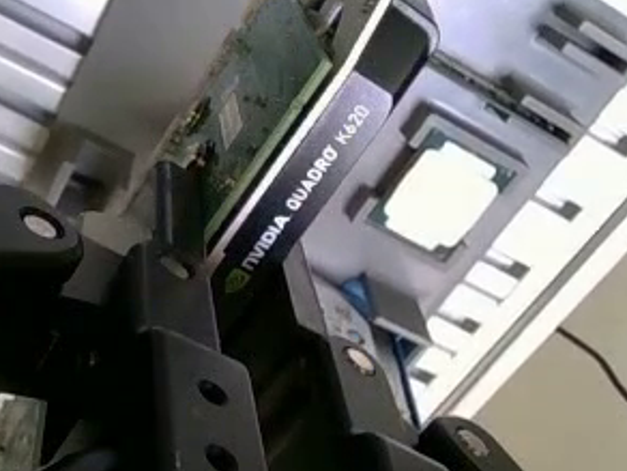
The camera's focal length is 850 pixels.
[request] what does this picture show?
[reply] it shows a close-up of a black gripper at an nvidia quadro k620 graphics card, with a grey fixture holding a square chip behind it.
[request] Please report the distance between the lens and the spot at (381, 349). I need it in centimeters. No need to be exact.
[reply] ~40 centimeters
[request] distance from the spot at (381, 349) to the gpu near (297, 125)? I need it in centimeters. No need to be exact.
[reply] ~28 centimeters
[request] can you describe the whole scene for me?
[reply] a black gripper is in the foreground, next to a graphics card labelled nvidia quadro k620 that sits at an angle. behind it is a grey plastic fixture holding a bright, shiny square chip. there's a pale surface with a dark cable at the right edge.
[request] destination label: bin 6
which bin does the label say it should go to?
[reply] it should go to bin 6.
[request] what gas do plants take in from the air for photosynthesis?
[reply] plants take in carbon dioxide.
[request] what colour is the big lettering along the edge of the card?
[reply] the lettering is white.
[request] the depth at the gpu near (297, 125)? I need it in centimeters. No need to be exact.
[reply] ~13 centimeters
